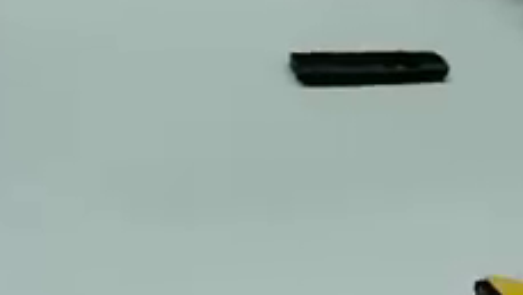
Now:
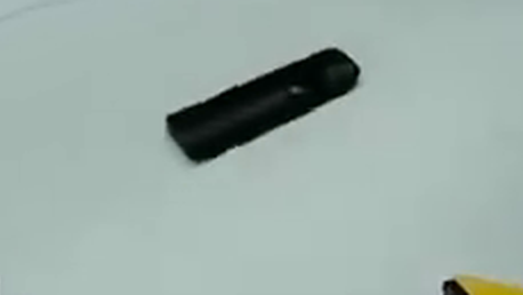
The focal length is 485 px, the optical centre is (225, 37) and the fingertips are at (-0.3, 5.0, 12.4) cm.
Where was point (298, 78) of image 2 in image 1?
[401, 61]
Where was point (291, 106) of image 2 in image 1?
[390, 75]
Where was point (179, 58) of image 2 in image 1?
[310, 29]
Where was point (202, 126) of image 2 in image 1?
[318, 66]
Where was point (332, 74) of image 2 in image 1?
[427, 66]
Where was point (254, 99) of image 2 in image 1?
[363, 63]
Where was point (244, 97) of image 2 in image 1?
[356, 60]
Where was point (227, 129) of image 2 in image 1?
[338, 73]
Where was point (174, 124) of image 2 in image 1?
[296, 59]
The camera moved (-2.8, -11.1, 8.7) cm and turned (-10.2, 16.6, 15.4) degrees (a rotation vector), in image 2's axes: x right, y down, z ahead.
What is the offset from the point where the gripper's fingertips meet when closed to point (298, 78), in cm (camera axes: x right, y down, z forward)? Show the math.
Match in image 1: (401, 61)
Lens distortion: small
Corrected for the turn = (401, 61) rotated by (10.2, -16.6, -15.4) degrees = (245, -51)
Parallax in y = -51 - 78 = -129 px
Pixels from centre = -51 - 37 = -88 px
Depth = (focal length × move down - pixels from centre × move ahead) / parallax = (485 × (-11.1) - (-88) × 8.7) / (-129) = (-5383.5 - (-765.6)) / (-129) = -4617.9 / (-129) = 35.8 cm
Right of the camera = (x - centre x) × depth / focal length = (298 - 225) × 35.8 / 485 = 5.4 cm
Down from the camera = (y - centre y) × depth / focal length = (78 - 37) × 35.8 / 485 = 3.0 cm
From the fingertips = (right, down, depth) - fingertips = (5.4, 3.0, 35.8) - (-0.3, 5.0, 12.4) = (5.7, -2.0, 23.4) cm
Is that point where the fingertips would close? no
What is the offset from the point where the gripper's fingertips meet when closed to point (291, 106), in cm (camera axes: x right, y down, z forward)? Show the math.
Match in image 1: (390, 75)
Lens distortion: small
Corrected for the turn = (390, 75) rotated by (10.2, -16.6, -15.4) degrees = (238, -36)
Parallax in y = -36 - 106 = -142 px
Pixels from centre = -36 - 37 = -73 px
Depth = (focal length × move down - pixels from centre × move ahead) / parallax = (485 × (-11.1) - (-73) × 8.7) / (-142) = (-5383.5 - (-635.1)) / (-142) = -4748.4 / (-142) = 33.4 cm
Right of the camera = (x - centre x) × depth / focal length = (291 - 225) × 33.4 / 485 = 4.5 cm
Down from the camera = (y - centre y) × depth / focal length = (106 - 37) × 33.4 / 485 = 4.8 cm
From the fingertips = (right, down, depth) - fingertips = (4.5, 4.8, 33.4) - (-0.3, 5.0, 12.4) = (4.8, -0.2, 21.0) cm
Is that point where the fingertips would close? no
